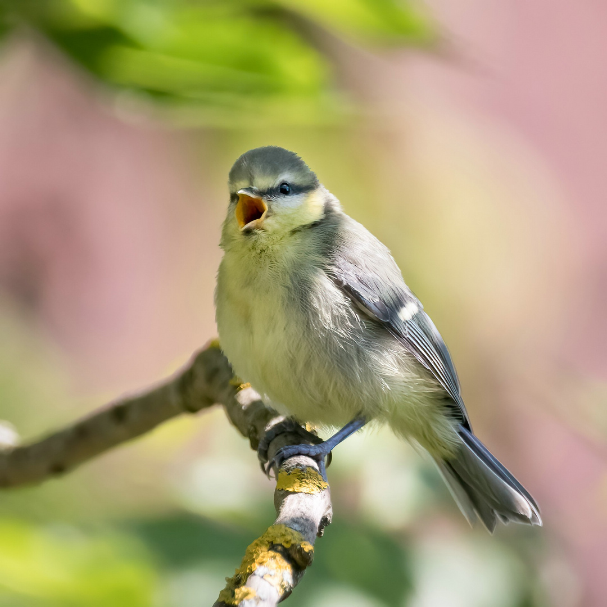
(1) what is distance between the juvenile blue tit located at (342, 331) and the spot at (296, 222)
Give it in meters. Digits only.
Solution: 0.026
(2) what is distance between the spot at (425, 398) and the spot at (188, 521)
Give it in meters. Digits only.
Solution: 0.063
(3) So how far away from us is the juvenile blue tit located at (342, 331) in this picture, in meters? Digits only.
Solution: 0.216
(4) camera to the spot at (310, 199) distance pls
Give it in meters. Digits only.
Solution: 0.229
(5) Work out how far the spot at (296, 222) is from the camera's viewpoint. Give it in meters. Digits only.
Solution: 0.221
